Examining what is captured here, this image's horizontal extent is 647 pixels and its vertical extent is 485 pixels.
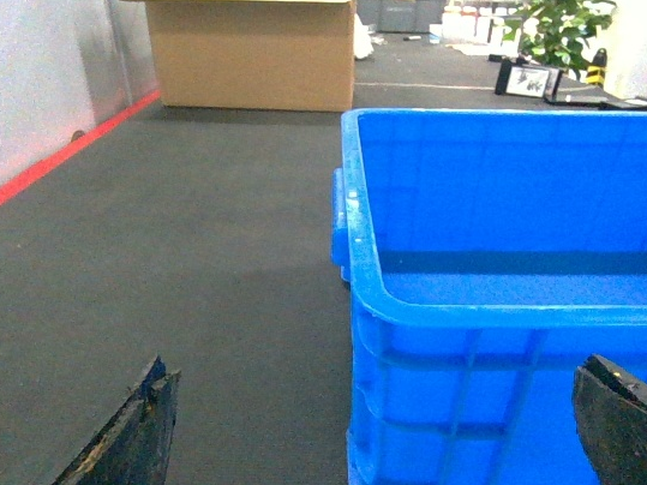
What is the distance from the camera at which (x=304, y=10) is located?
1029 mm

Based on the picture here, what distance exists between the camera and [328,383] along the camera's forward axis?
0.387 meters

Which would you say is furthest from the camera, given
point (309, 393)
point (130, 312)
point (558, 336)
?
point (130, 312)

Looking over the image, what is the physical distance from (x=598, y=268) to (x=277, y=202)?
0.424 metres

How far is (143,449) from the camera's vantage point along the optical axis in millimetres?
84

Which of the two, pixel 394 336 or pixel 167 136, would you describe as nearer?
pixel 394 336

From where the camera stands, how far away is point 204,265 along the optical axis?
1.815ft

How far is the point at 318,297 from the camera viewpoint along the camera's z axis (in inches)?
19.50

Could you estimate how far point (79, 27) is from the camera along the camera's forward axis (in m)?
0.972

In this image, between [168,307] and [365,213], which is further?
[168,307]

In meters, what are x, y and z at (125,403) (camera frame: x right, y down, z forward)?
(-0.034, 0.027, 0.082)

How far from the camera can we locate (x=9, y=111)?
789 millimetres

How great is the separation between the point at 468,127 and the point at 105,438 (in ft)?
1.499

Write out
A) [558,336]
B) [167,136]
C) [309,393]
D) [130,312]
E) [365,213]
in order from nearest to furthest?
[558,336] < [365,213] < [309,393] < [130,312] < [167,136]

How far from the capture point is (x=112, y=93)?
3.603ft

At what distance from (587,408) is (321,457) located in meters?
0.262

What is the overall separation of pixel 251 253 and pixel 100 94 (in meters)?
0.685

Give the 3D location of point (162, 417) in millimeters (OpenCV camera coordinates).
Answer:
(-31, 34, 92)

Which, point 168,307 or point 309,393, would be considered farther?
point 168,307

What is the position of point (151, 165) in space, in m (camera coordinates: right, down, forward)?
(-0.294, -0.132, 0.849)

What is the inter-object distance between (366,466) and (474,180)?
327mm

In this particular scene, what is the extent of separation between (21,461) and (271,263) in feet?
0.989

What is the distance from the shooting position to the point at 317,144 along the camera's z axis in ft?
3.116
